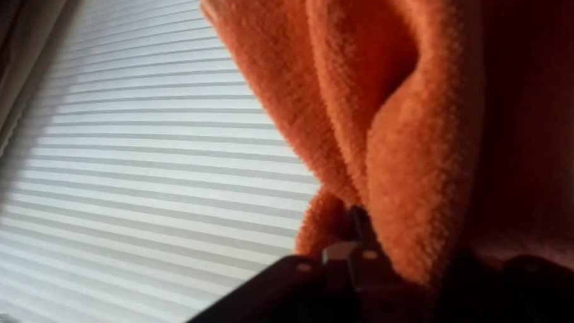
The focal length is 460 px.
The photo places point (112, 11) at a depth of 1030 millimeters.
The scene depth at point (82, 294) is 758 millimeters.
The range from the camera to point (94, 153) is 879 millimeters.
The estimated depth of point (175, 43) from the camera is 887 millimeters.
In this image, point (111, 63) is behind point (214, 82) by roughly 163 millimeters.
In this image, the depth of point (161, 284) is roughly 689 millimeters.
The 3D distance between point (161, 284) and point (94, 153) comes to 326 millimeters.
